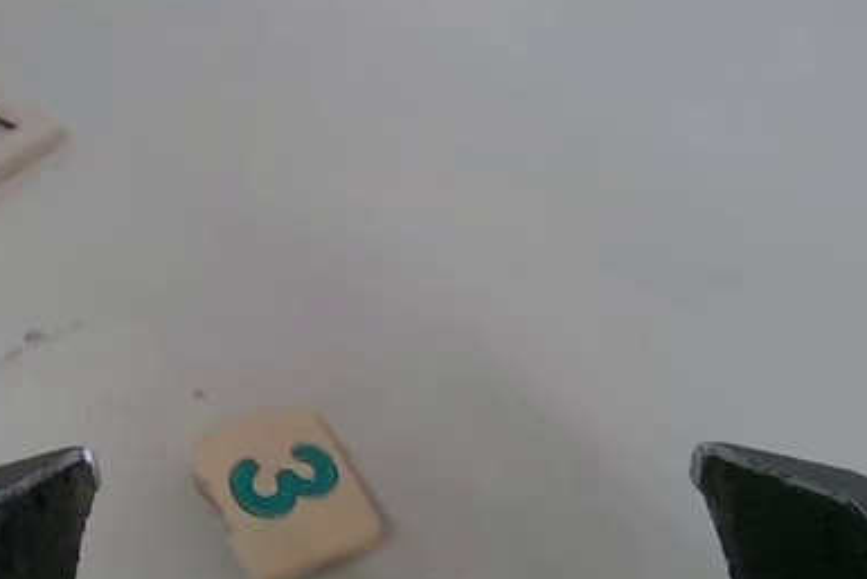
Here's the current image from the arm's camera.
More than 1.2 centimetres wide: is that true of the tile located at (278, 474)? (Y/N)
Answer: Y
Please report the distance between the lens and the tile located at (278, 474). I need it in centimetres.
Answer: 16.8 centimetres
